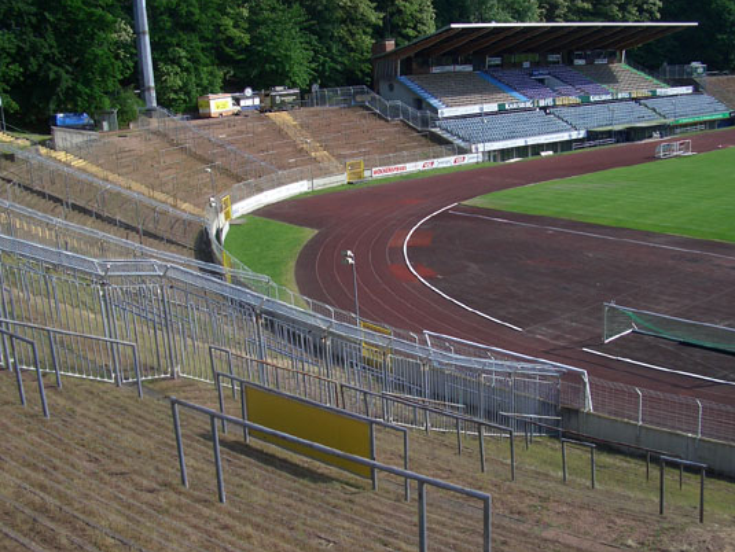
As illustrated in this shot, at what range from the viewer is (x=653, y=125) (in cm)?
7915

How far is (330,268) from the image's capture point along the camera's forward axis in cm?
3521

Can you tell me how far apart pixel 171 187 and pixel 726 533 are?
40852 millimetres

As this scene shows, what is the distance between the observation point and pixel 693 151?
224 ft

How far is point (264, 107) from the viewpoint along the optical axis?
6862 centimetres

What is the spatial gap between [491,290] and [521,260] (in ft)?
16.6

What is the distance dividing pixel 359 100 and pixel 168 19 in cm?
1889

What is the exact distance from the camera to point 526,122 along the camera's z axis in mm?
74114

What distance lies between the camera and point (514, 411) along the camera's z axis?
18.5m

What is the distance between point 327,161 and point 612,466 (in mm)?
46675

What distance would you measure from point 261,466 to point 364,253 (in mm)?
28595

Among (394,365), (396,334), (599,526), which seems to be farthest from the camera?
(396,334)

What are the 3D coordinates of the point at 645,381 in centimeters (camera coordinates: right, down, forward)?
(812, 307, 2178)

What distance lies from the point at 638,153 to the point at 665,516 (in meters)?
63.3

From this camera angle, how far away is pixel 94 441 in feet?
32.3

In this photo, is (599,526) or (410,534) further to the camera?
(599,526)

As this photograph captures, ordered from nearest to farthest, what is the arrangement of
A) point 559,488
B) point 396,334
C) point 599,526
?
1. point 599,526
2. point 559,488
3. point 396,334

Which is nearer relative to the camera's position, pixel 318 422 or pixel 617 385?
pixel 318 422

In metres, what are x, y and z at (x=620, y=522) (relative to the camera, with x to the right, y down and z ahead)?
(3.50, 3.41, 10.28)

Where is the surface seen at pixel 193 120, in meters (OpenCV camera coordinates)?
(-14.51, -12.97, 63.06)

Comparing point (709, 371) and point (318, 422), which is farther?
point (709, 371)

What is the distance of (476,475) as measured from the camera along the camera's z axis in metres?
11.7

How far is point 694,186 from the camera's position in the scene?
5137cm
